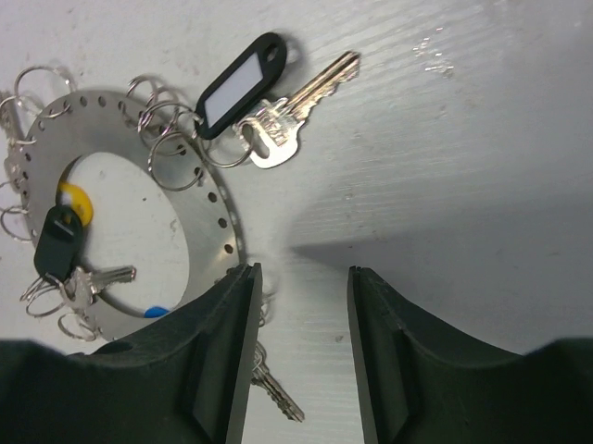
<question>Suppose someone mistakenly exchanged the positions of the yellow tag at x=73, y=200 and the black-framed tag at x=240, y=85. Would the black-framed tag at x=240, y=85 end up on the right or left of the yellow tag at x=73, y=200 from this camera's view?</question>
<answer>left</answer>
<question>From the camera, which is not to the left of the other, the silver key at x=297, y=106 or the yellow tag at x=73, y=200?</question>
<answer>the silver key</answer>
<question>With the origin at the black fob and x increasing to the left in the image, is the silver key at x=297, y=106's x coordinate positive or negative?</question>
<answer>negative</answer>
<question>If the two objects were slid sideways until they lined up along the camera's line of sight, which would block the other from view, the black fob or the silver key at x=297, y=106?</question>
<answer>the silver key</answer>
<question>Suppose the gripper grabbed at its current spot and missed the black fob; from the camera's view, was the black fob to the right or left of the miss?</question>
<answer>left</answer>
<question>With view-space z negative in front of the camera, would the black fob or the black-framed tag at x=240, y=85 have a z of greater magnitude? Answer the black-framed tag at x=240, y=85 or the black fob.</question>
<answer>the black fob</answer>
